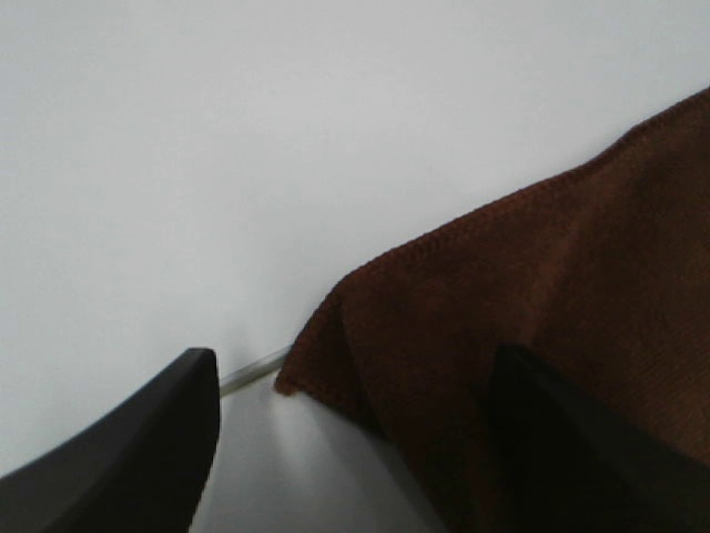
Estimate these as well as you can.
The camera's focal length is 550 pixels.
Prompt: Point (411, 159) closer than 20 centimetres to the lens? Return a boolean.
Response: true

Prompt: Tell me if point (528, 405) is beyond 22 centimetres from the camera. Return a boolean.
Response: false

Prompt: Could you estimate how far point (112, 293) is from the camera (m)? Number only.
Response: 0.165

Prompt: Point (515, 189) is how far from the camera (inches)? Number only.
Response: 6.2

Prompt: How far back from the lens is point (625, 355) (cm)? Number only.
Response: 12.8

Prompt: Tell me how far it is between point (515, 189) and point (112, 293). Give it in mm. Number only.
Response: 123

